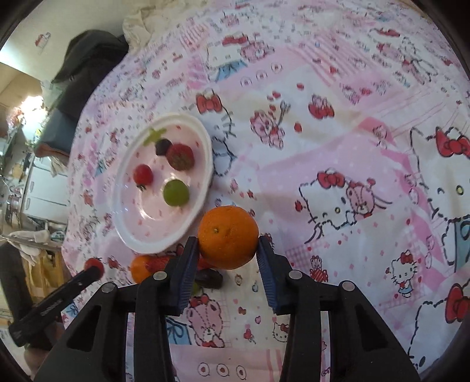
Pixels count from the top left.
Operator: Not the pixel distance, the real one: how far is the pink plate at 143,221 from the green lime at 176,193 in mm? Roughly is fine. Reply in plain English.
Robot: Just about 88 millimetres.
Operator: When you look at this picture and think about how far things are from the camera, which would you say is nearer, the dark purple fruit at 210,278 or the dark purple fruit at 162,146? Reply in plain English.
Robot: Should be the dark purple fruit at 210,278.
